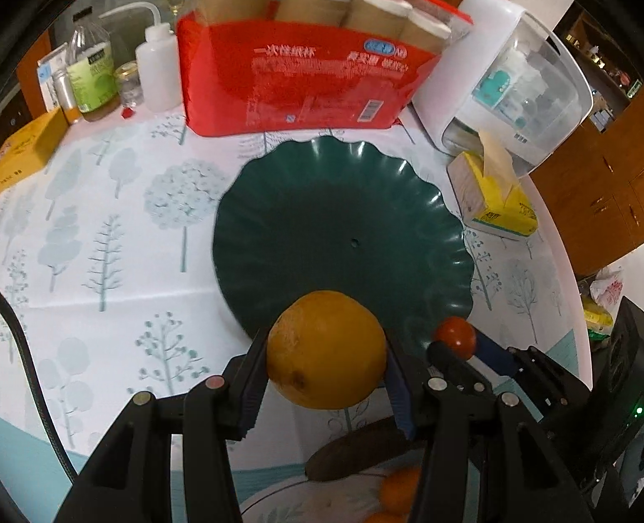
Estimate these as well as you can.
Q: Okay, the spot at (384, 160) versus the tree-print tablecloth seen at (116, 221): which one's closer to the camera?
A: The nearer one is the tree-print tablecloth seen at (116, 221).
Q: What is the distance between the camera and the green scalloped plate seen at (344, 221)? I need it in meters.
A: 0.235 metres or so.
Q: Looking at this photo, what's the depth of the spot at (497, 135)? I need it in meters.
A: The depth is 0.267 metres.
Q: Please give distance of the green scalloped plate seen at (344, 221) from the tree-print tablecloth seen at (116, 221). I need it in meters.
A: roughly 0.225 metres
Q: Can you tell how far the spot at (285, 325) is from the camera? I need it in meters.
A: Approximately 0.097 metres.
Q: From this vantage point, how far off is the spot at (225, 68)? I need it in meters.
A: 0.165 metres, roughly.
